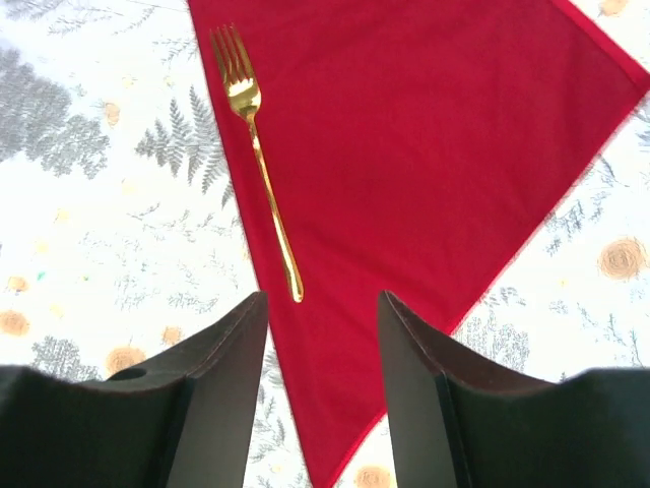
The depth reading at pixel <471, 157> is 31 centimetres.
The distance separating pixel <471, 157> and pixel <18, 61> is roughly 35 centimetres.
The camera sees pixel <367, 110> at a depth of 30 centimetres.
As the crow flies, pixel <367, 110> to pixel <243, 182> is 11 centimetres.
